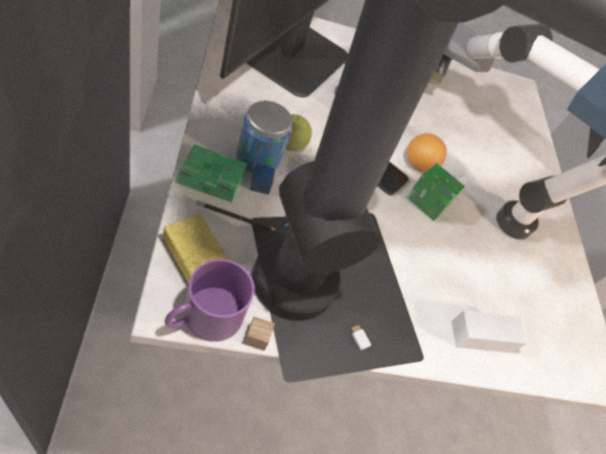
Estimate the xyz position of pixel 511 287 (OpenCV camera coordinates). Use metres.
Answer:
(0.393, 0.113, 0.999)

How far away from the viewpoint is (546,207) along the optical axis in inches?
38.75

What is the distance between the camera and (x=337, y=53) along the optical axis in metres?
1.24

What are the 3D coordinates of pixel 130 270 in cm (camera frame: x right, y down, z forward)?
(-56.5, 14.4, 177.3)

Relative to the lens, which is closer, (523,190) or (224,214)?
(224,214)

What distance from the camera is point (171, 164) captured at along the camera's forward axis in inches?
80.96

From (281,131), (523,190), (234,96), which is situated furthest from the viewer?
(234,96)

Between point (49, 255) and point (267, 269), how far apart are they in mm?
499

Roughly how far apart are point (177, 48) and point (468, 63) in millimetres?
1681

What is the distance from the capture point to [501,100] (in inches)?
52.21

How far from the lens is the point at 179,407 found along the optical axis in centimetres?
157.6

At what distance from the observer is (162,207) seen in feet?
6.36

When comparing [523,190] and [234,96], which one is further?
[234,96]

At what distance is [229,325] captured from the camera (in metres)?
0.76

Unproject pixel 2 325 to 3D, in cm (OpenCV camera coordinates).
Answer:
(-48.4, 15.9, 87.9)

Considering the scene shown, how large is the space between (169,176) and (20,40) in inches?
51.53

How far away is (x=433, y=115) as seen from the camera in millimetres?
1221

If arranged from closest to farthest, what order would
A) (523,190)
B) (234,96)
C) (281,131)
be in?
(281,131)
(523,190)
(234,96)

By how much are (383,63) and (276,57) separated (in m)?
0.75

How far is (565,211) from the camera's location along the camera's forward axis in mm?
1159

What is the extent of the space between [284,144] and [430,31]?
52.4 cm

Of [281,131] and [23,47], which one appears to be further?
[281,131]

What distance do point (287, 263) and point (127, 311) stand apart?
1.07m
